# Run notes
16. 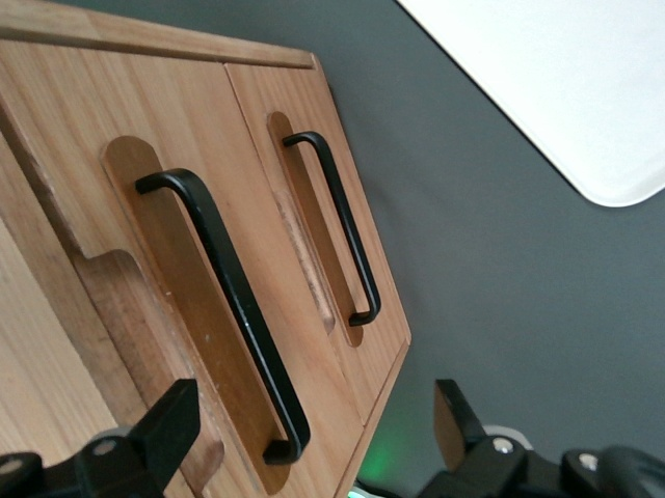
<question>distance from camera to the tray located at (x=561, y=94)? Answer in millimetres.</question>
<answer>338</answer>
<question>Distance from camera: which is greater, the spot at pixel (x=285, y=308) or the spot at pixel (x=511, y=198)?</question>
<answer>spot at pixel (x=511, y=198)</answer>
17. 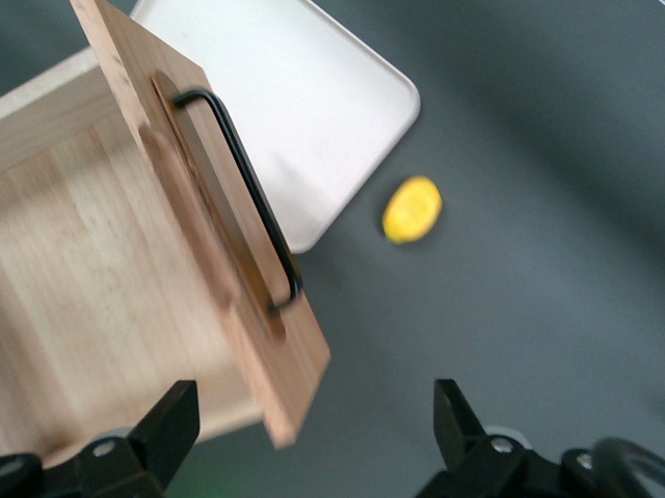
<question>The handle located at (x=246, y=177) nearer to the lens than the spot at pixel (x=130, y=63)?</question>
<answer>No</answer>
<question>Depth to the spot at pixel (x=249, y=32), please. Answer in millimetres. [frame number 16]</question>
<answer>427</answer>
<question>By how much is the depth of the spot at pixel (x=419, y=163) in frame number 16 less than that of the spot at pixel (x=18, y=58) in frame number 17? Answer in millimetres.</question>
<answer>165</answer>
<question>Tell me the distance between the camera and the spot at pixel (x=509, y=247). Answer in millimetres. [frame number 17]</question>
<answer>503</answer>
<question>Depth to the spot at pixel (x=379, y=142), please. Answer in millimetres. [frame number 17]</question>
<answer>507</answer>
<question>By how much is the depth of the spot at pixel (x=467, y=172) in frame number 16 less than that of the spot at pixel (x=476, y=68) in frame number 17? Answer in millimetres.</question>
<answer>85</answer>
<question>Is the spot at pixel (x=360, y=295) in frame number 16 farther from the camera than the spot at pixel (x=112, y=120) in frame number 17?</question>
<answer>Yes</answer>
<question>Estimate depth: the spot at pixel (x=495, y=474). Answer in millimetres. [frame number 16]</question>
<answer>85</answer>
